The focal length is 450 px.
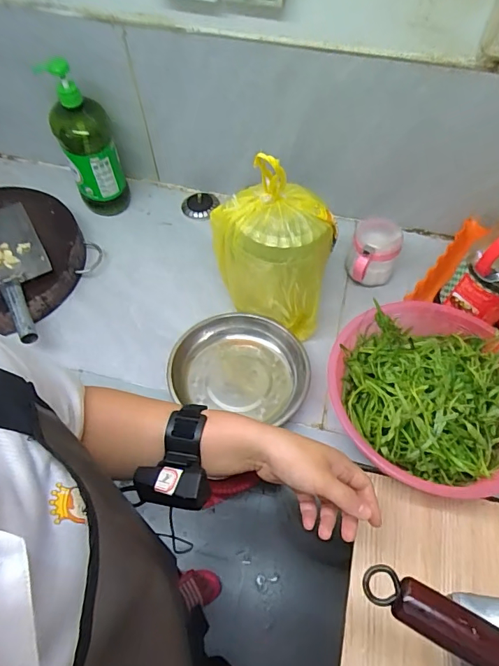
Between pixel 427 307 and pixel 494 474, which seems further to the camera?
pixel 427 307

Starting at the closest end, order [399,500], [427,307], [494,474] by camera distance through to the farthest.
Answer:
[494,474]
[399,500]
[427,307]

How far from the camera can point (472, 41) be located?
1.948 feet

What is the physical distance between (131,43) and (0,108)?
374mm

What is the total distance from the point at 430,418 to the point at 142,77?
0.72 metres

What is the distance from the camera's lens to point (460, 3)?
562 millimetres

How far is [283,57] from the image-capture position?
684mm

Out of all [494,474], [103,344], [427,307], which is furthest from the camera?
[103,344]

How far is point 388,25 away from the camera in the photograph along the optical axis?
740 mm

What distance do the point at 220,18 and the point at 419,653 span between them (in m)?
0.87

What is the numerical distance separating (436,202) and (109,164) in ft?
2.01

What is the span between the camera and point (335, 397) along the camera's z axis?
60.3cm

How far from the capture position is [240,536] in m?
1.38

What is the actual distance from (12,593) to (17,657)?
0.93 inches

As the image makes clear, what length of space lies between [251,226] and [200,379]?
0.860 ft

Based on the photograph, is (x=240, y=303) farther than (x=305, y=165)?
No

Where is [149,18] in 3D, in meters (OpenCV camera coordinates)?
(-0.154, -0.486, 0.691)

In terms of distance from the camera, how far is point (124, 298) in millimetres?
824

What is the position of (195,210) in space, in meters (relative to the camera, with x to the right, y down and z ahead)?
(-0.112, -0.253, 0.921)

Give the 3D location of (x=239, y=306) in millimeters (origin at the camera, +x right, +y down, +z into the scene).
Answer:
(-17, -44, 746)

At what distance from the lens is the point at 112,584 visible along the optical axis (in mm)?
228

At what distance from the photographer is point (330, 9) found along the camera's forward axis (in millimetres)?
737

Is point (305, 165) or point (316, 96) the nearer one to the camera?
point (316, 96)
